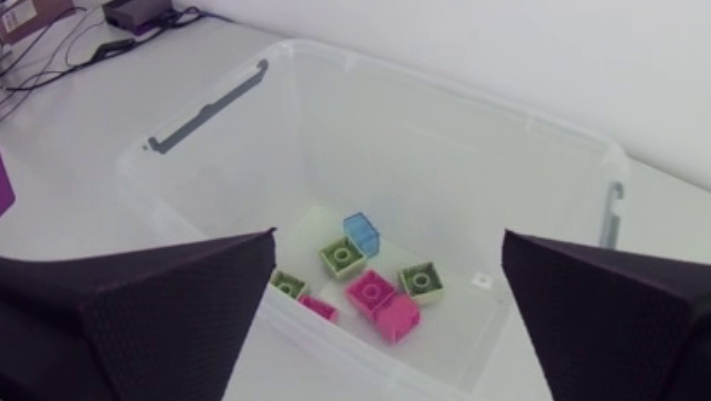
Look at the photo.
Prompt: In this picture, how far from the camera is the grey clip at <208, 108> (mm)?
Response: 271

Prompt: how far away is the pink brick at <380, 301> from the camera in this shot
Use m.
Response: 0.325

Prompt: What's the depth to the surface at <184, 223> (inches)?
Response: 7.4

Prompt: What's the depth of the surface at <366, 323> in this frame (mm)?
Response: 330

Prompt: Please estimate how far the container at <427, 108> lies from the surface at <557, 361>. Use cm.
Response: 22.6

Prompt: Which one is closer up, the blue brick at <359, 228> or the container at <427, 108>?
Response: container

